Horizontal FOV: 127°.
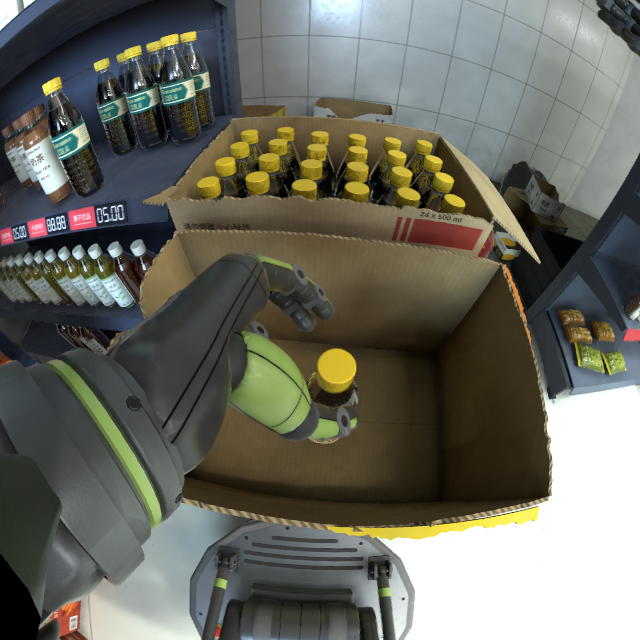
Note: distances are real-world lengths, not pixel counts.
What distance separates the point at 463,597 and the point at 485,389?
87.7 centimetres

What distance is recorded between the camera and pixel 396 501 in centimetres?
35.3

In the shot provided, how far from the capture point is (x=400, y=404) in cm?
43.7

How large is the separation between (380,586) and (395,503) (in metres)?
0.264

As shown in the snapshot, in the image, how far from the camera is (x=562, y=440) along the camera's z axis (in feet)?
2.666

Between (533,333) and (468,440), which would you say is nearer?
(468,440)

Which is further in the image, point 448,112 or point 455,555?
point 448,112

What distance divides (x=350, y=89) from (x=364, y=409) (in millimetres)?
1945

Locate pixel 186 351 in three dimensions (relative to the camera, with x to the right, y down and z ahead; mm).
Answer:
(-38, 9, 77)

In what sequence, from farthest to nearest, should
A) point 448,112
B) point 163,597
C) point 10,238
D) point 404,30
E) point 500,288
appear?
point 448,112, point 404,30, point 163,597, point 10,238, point 500,288

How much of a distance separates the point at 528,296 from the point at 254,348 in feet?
4.897

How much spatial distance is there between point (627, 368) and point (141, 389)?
1.797 metres

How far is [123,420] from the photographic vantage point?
0.171 feet

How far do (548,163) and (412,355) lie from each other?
249.8 centimetres

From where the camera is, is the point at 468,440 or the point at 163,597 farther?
the point at 163,597

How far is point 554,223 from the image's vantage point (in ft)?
4.042

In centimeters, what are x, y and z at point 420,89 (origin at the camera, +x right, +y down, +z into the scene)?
(66.4, -152.4, 139.5)

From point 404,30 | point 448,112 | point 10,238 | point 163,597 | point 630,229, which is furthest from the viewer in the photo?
point 448,112

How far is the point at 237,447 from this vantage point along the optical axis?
39.1 centimetres

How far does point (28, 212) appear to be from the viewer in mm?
361

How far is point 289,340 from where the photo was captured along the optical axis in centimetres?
49.5

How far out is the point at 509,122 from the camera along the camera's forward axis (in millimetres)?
1442

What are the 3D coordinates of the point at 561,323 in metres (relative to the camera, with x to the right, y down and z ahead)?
(1.081, 0.016, 0.972)
